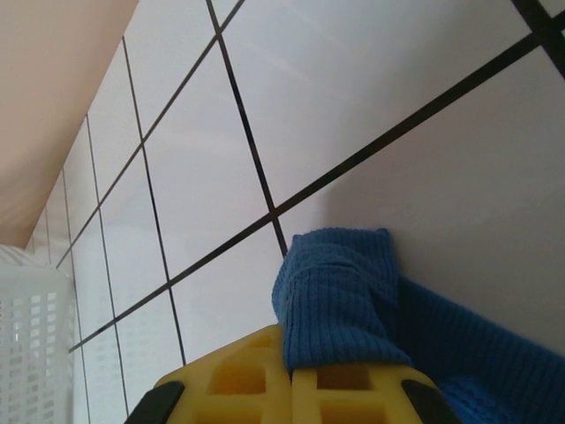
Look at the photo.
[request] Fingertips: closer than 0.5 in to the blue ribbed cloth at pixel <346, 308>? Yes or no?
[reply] No
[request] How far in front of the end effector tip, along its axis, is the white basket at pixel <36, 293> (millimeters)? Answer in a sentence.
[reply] The approach depth from the fingertips to the white basket at pixel <36, 293> is about 187 mm.
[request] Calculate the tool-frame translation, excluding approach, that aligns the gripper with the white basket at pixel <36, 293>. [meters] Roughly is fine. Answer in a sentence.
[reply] To line the gripper up with the white basket at pixel <36, 293> in its own frame, it should move 0.23 m left and 0.14 m down.
